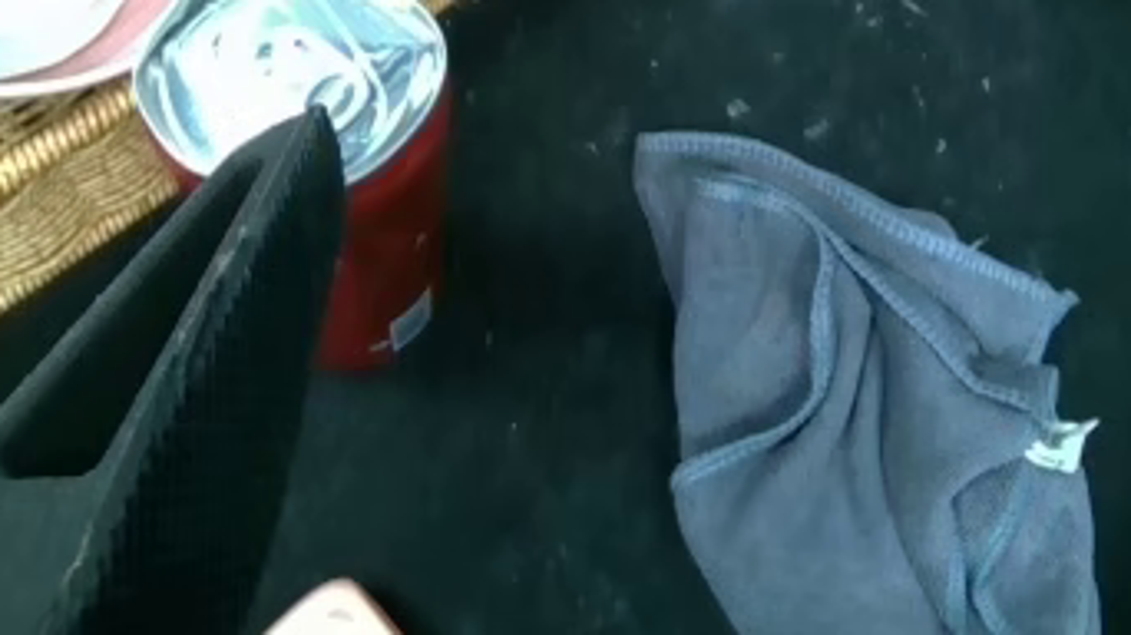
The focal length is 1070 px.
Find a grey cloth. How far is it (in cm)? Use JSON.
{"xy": [881, 497], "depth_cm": 30.6}
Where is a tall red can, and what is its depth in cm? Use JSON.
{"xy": [286, 34], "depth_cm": 20.7}
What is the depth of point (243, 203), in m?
0.10
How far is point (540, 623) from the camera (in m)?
0.31
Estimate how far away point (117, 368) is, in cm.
7.9
